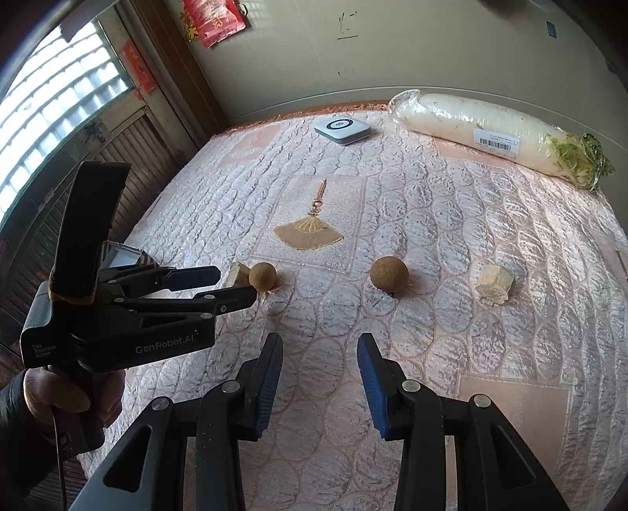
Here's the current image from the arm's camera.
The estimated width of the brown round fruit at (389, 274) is 28 millimeters.
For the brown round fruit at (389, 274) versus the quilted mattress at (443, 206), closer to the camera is the brown round fruit.
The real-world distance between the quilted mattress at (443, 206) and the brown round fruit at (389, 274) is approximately 108 millimeters.
